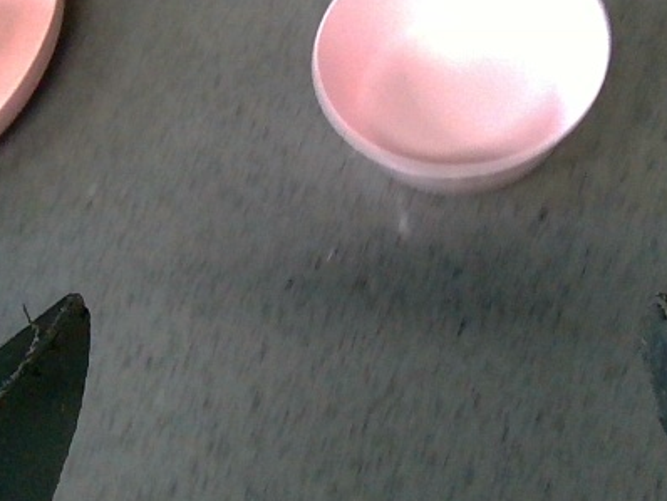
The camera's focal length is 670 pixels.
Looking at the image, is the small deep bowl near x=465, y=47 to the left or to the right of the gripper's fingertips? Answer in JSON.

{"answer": "right"}

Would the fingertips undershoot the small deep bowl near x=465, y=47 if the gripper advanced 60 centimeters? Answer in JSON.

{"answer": false}

